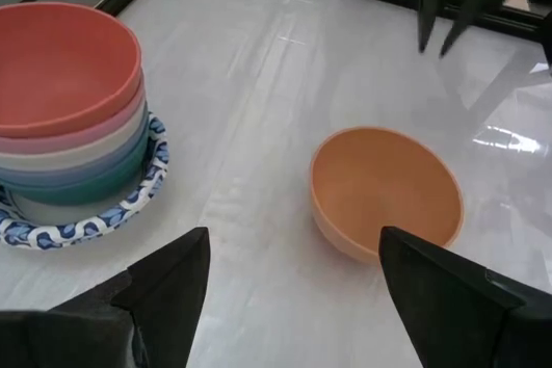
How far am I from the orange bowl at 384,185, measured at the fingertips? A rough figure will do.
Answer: 31 centimeters
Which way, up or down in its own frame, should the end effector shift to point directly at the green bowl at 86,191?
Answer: down
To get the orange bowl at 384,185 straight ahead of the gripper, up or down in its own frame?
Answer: down
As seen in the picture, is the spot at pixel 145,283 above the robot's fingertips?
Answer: no
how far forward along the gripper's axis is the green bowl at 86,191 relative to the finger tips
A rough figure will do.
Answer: 18 centimeters
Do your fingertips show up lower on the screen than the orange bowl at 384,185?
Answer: yes
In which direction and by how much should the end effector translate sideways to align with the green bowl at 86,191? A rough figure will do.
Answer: 17 centimeters to the left
